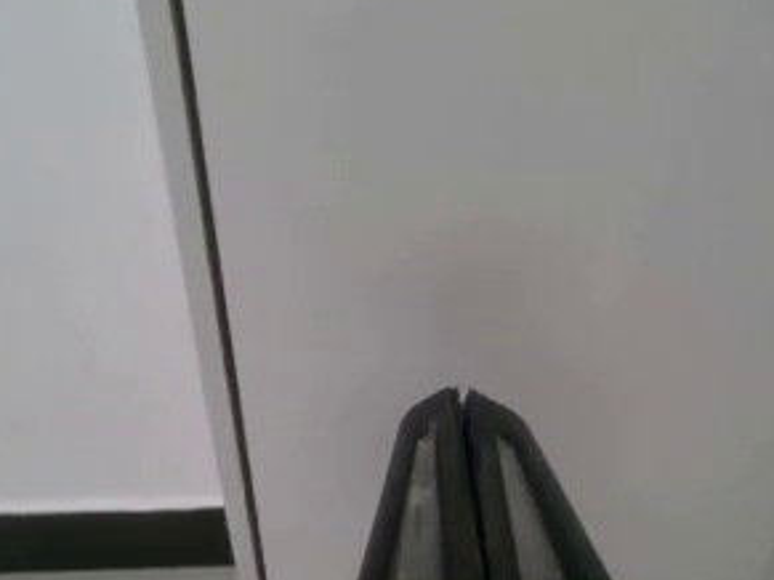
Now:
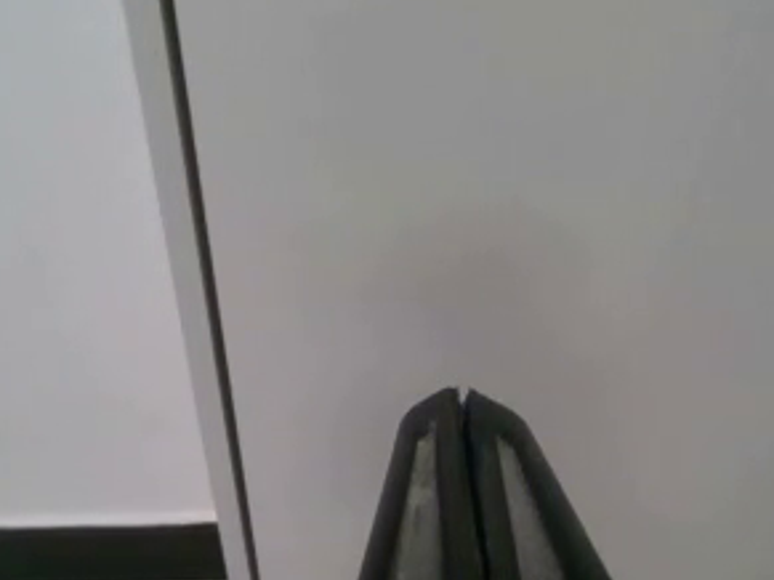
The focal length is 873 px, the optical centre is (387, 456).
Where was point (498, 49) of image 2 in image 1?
[476, 34]
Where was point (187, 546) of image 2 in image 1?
[195, 530]
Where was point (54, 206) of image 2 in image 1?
[57, 197]
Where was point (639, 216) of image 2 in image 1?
[613, 192]
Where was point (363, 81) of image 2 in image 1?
[350, 65]
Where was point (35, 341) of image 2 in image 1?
[40, 330]
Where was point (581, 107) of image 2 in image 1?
[555, 89]
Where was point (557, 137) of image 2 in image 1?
[533, 117]
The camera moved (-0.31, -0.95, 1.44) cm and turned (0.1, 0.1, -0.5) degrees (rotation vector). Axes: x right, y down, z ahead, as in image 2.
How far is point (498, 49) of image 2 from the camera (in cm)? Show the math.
Same point in image 1: (476, 34)
Lens distortion: small
With the camera's turn undone = (476, 34) rotated by (-0.1, -0.1, 0.5) degrees = (478, 37)
Disparity in x = 478 - 498 = -20 px
Pixels from centre = 478 - 387 = 91 px
Depth = (focal length * move right - pixels from centre * move ahead) / disparity = (873 * (-0.31) - 91 * 1.44) / (-20) = (-270.63 - 131.04) / (-20) = -401.67 / (-20) = 20.1 cm
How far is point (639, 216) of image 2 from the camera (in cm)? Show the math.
Same point in image 1: (613, 192)
Lens distortion: small
With the camera's turn undone = (613, 192) rotated by (-0.1, -0.1, 0.5) degrees = (614, 196)
Disparity in x = 614 - 639 = -25 px
Pixels from centre = 614 - 387 = 227 px
Depth = (focal length * move right - pixels from centre * move ahead) / disparity = (873 * (-0.31) - 227 * 1.44) / (-25) = (-270.63 - 326.88) / (-25) = -597.51 / (-25) = 23.9 cm
